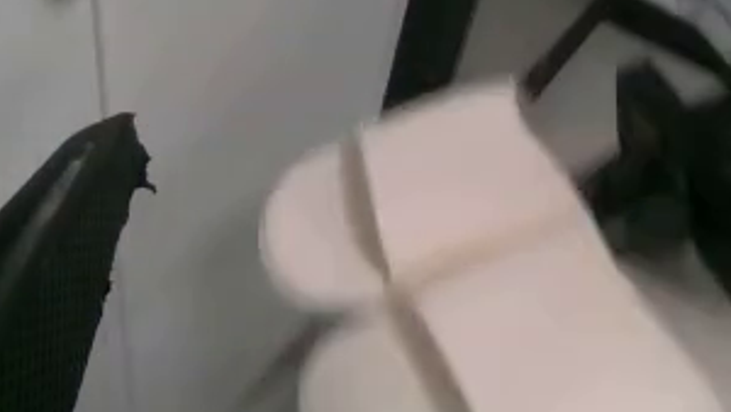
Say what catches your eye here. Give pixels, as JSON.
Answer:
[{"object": "white slippers", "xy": [478, 330]}]

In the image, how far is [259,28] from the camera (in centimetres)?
31.7

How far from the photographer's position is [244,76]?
0.325 metres

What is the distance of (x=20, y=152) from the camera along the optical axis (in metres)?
0.219

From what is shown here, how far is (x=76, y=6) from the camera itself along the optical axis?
21.8 centimetres

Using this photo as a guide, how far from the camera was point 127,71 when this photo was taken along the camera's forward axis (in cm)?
24.9

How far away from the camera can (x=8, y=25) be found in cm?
19.9
